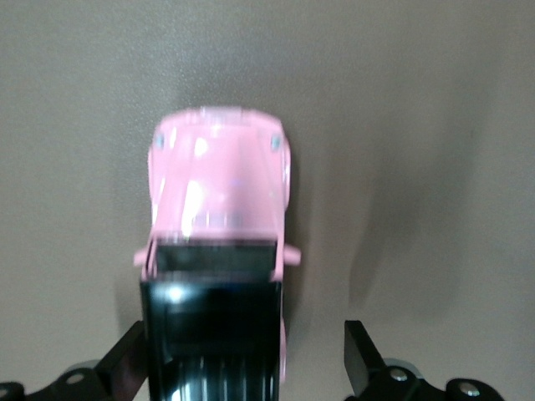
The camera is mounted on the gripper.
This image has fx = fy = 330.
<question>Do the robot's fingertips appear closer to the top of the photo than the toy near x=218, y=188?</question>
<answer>no</answer>
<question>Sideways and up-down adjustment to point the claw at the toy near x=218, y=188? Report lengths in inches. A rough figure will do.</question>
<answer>left: 0 / up: 3</answer>
